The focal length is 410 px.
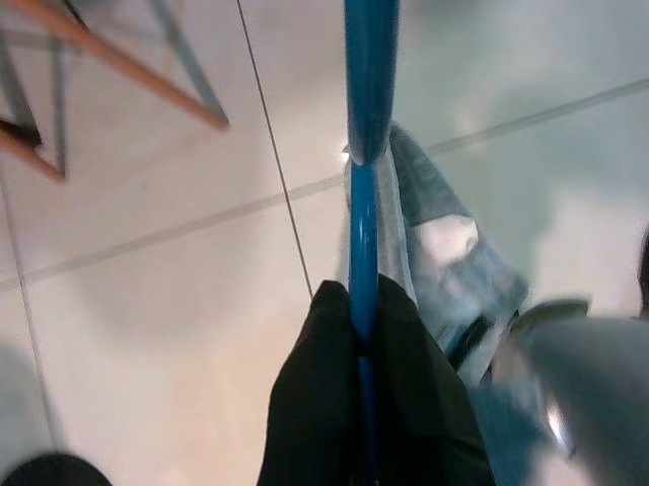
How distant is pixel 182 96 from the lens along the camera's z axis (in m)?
0.59

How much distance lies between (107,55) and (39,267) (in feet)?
1.51

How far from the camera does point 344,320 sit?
0.08 meters

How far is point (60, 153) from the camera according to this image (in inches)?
28.52

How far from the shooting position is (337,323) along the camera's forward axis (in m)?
0.08

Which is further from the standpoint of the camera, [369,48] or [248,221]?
[248,221]

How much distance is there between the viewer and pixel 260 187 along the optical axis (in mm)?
641

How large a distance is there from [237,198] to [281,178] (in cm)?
7.7

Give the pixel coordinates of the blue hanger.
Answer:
[367, 111]

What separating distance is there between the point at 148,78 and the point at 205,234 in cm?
23.9

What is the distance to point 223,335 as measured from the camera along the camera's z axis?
650 millimetres

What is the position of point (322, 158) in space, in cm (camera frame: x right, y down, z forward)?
(-0.6, -12.5, 61.7)

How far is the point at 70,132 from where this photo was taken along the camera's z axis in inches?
28.31

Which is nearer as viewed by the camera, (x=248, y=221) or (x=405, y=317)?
(x=405, y=317)

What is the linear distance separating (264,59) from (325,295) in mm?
626

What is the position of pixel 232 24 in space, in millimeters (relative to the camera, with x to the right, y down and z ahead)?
(-148, -344, 649)

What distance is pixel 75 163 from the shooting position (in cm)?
71.9
